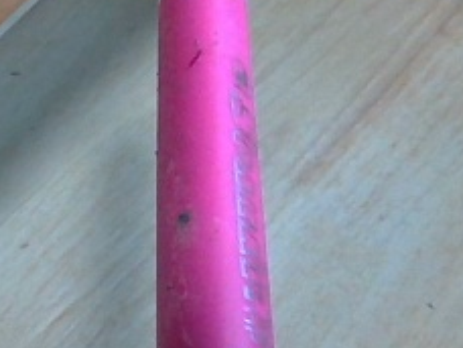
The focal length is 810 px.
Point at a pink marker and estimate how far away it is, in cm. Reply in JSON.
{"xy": [216, 302], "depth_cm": 10.1}
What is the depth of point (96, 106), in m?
0.304
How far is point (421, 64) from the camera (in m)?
0.294
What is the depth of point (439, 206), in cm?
26.5
